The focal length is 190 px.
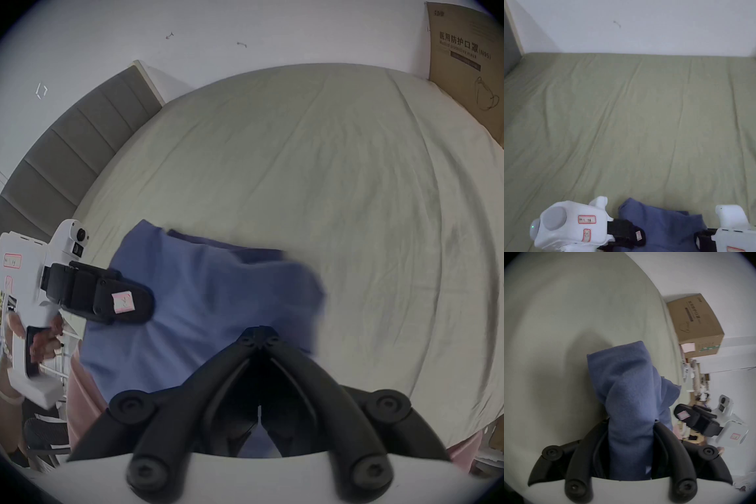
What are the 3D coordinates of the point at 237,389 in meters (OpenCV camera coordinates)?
(-0.006, 0.057, 0.064)

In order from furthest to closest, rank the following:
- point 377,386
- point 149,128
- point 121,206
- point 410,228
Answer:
point 149,128, point 121,206, point 410,228, point 377,386

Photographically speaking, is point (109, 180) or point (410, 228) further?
point (109, 180)

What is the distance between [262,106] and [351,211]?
34.7cm

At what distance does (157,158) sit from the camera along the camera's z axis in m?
0.374

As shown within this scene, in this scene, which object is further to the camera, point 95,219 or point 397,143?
point 95,219

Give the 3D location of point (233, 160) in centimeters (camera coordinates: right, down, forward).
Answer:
(-2.8, -14.1, 26.6)

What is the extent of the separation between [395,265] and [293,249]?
0.099 metres

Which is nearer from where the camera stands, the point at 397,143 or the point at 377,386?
the point at 377,386

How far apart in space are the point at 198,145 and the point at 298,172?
0.233 meters

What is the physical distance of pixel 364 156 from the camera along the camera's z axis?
0.199m

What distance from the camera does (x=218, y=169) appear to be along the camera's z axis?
0.268 m

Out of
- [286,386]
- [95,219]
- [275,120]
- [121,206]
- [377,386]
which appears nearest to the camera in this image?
[286,386]

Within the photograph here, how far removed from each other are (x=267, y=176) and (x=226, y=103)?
0.398 meters

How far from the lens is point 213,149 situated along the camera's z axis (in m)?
0.301

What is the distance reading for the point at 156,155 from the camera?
0.385m

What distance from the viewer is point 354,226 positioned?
166mm

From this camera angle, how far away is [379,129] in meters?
0.215

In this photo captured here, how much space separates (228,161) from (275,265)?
7.91 inches

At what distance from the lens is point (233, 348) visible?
3.10 inches

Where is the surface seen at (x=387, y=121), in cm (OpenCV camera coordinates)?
(24.2, -23.5, 22.0)

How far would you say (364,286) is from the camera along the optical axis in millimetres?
140

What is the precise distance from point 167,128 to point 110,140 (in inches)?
16.31
